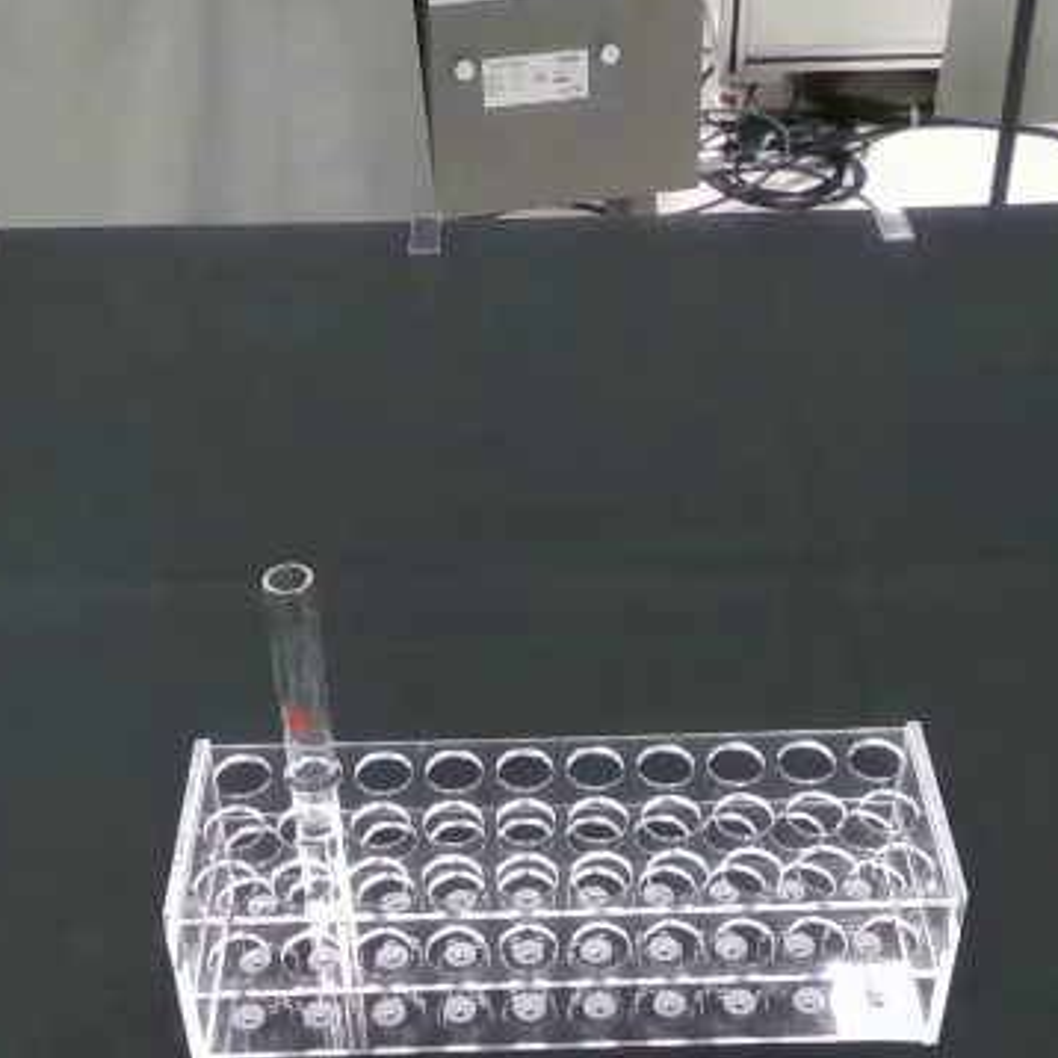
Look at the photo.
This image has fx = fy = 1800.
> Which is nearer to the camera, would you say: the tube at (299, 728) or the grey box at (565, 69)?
tube
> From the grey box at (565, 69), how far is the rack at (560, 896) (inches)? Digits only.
59.1
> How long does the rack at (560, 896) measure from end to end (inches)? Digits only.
9.9
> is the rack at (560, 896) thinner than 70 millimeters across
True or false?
False.
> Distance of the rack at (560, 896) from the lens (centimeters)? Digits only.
60.4
